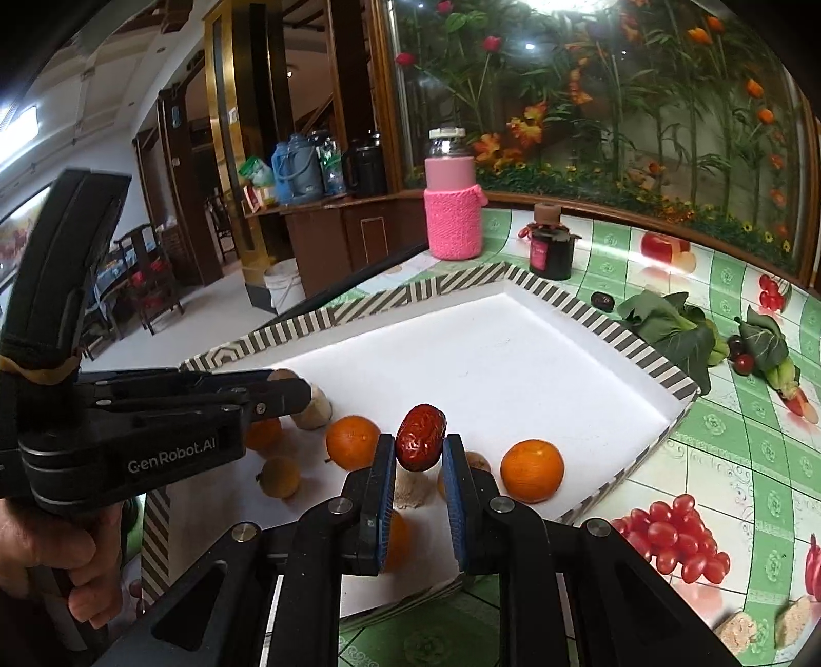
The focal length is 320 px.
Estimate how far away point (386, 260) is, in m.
0.426
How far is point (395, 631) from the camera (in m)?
0.102
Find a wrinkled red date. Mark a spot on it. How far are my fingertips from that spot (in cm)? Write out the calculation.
Where the fingertips would meet: at (415, 451), depth ≈ 12.9 cm
Wrinkled red date: at (420, 436), depth ≈ 11.8 cm
Forward = object depth - fingertip depth = 11.8 - 12.9 = -1.1 cm
Right of the fingertips ≈ 0.2 cm
Down from the fingertips ≈ -0.9 cm
Straight-line distance = √(forward² + right² + down²) = √((-1.1)² + 0.2² + (-0.9)²) = 1.4 cm
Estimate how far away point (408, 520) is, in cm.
14.5
